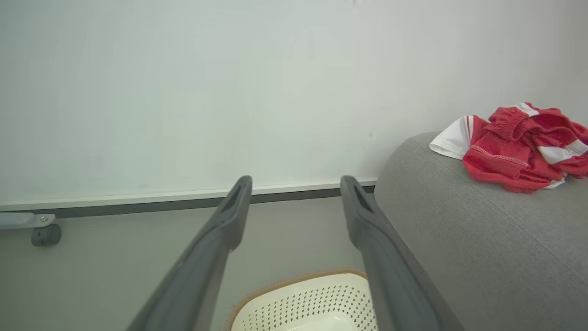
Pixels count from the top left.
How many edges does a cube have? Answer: Twelve edges
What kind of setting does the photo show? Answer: It shows an indoor room with a plain grey floor and a pale wall.
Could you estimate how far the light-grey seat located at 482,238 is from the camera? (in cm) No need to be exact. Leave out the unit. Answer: 39
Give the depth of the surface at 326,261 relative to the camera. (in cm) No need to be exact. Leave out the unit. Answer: 62
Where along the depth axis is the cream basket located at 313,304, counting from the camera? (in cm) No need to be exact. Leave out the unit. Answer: 47
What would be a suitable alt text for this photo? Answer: A gripper reaches over a cream basket near grey upholstered furniture with a crumpled red and white garment on it.
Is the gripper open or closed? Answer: The gripper is open, with a clear gap between its two fingers.
